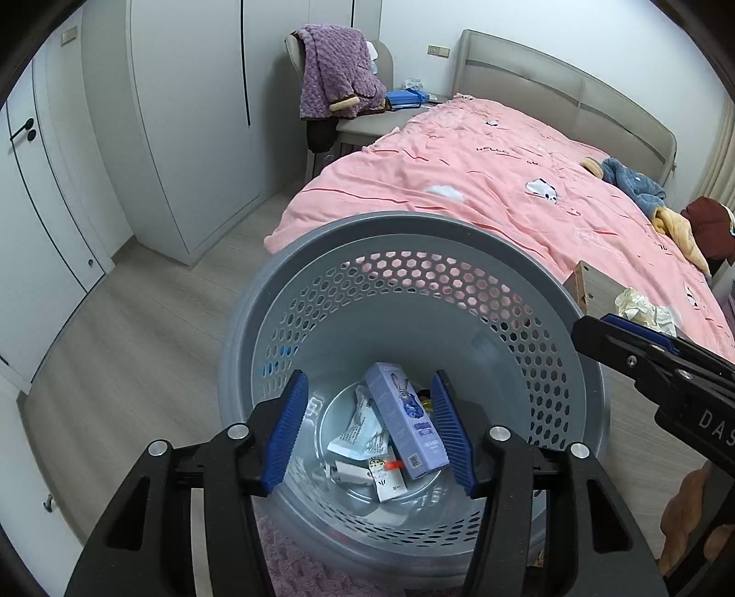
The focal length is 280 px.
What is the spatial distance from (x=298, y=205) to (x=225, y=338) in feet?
1.426

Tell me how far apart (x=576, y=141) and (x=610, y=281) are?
1.898m

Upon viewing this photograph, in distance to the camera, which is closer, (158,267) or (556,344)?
(556,344)

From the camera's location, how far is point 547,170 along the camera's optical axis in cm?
63.9

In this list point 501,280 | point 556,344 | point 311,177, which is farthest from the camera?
point 311,177

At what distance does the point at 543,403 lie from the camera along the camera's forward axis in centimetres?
21.0

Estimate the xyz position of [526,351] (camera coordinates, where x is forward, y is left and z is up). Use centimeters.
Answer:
(24.1, -15.2, -3.6)

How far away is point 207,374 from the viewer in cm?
81.1

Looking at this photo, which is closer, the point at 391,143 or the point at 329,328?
the point at 329,328

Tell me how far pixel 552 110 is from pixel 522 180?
162.0cm

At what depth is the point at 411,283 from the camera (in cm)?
27.8

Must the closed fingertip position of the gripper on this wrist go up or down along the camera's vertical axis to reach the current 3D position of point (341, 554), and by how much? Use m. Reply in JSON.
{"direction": "down", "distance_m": 0.067}

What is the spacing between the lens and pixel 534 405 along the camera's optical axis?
8.72 inches

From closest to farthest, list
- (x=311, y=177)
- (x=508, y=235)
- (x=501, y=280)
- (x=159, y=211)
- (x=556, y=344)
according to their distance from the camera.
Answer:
1. (x=556, y=344)
2. (x=501, y=280)
3. (x=508, y=235)
4. (x=159, y=211)
5. (x=311, y=177)

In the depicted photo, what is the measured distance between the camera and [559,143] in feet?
3.451

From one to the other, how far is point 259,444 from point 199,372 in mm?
927

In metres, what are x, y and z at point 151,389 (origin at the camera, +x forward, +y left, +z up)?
(0.745, 0.760, -0.264)

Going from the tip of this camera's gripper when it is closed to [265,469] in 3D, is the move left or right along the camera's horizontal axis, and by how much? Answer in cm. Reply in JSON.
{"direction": "left", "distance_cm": 2.8}

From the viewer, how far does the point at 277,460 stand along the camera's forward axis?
7.5 centimetres

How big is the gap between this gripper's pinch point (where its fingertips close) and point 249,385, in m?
0.067

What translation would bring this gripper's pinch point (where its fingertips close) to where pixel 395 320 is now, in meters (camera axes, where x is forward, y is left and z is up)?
(0.174, -0.029, 0.028)

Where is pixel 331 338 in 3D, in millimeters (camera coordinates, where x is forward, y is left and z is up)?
(282, 37, -25)

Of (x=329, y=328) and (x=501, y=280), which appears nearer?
(x=501, y=280)

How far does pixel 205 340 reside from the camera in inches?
34.78

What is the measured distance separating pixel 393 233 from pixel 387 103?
1.357 metres

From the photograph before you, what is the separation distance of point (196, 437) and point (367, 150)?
0.941m

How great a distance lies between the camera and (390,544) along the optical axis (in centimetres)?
11.2
